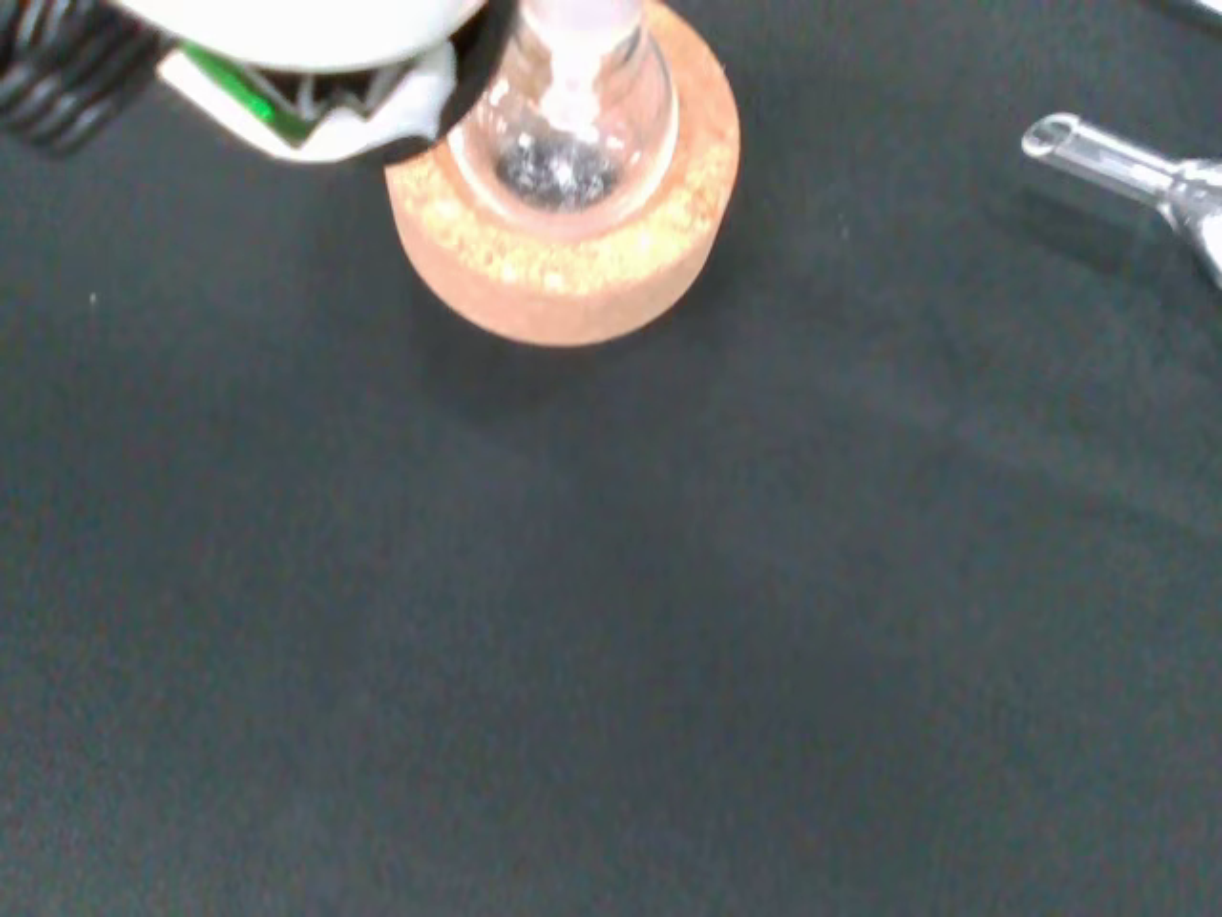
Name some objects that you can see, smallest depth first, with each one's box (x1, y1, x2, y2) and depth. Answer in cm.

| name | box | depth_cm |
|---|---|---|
| clear glass tube | [449, 0, 678, 239] | 24.3 |
| round cork ring | [386, 2, 741, 348] | 24.8 |
| clear glass flask | [1022, 113, 1222, 287] | 28.7 |

